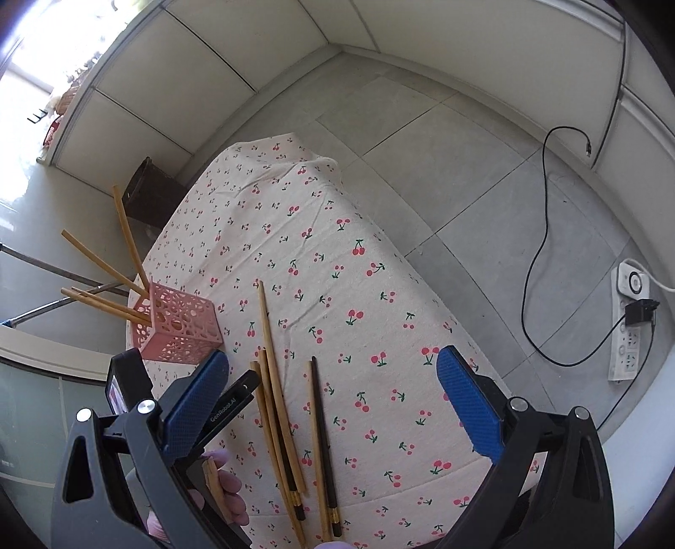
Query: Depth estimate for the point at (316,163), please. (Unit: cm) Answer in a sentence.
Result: The estimated depth of the point at (316,163) from the camera is 34.9cm.
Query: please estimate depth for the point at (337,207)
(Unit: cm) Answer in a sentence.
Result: Along the camera's viewing axis, the point at (337,207) is 27.8cm out.
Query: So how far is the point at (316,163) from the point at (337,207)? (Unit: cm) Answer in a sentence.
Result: The actual distance between the point at (316,163) and the point at (337,207) is close to 11.8cm.
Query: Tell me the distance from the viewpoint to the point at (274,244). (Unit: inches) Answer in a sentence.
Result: Looking through the camera, the point at (274,244) is about 12.0in away.
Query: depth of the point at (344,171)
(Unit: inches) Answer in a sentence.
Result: From the viewpoint of this photo, the point at (344,171) is 25.2in away.
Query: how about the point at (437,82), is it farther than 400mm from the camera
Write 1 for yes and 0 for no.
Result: 1
